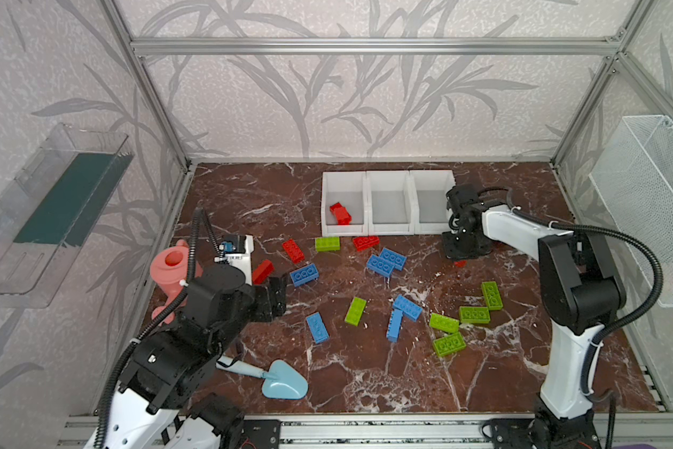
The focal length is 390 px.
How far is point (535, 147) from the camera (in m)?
1.251
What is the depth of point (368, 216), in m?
1.015
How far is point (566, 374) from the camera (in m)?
0.601
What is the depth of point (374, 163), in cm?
123.5
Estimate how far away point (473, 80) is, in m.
1.067
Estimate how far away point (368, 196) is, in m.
1.043
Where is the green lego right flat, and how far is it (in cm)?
(468, 313), 89.6 cm
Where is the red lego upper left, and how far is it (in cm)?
(296, 254), 99.8 cm
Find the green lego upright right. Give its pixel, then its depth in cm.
(494, 302), 91.6 cm
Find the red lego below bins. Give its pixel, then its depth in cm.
(363, 243), 102.1 cm
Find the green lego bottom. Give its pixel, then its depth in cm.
(443, 346), 85.3 cm
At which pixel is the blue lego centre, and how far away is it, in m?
(411, 308), 0.913 m
